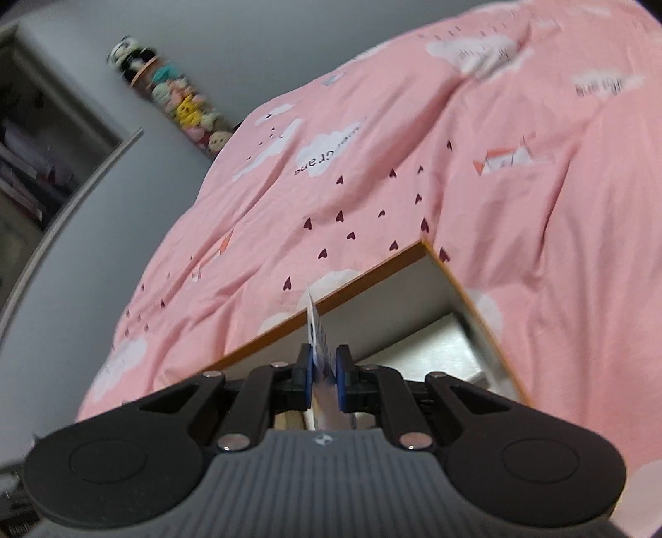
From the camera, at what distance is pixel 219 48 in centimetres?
142.8

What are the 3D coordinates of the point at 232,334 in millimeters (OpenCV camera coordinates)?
(-113, 67, 357)

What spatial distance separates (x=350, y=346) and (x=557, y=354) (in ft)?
0.541

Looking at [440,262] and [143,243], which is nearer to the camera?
[440,262]

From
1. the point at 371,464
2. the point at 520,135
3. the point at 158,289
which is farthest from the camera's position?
the point at 158,289

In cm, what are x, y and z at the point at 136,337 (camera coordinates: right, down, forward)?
(-38.5, 11.9, 53.9)

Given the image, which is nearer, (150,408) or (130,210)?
(150,408)

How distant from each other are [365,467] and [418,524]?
15mm

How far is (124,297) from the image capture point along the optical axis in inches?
51.02

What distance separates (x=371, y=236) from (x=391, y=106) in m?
0.254

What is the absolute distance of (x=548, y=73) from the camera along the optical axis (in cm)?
33.3

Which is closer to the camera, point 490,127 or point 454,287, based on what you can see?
point 454,287

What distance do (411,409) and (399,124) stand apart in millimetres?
425

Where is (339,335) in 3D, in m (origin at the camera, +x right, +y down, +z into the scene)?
(0.009, 0.043, 0.231)

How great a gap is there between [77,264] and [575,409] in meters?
1.656

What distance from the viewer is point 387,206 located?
0.361 meters

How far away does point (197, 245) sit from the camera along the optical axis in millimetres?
592

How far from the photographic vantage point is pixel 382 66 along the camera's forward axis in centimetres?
50.2

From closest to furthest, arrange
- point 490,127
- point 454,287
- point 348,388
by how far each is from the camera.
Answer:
point 348,388
point 454,287
point 490,127

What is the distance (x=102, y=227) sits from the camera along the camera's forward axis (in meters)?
1.249

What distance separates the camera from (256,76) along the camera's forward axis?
1595 mm

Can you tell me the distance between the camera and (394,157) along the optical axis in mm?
393

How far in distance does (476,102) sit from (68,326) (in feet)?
5.268
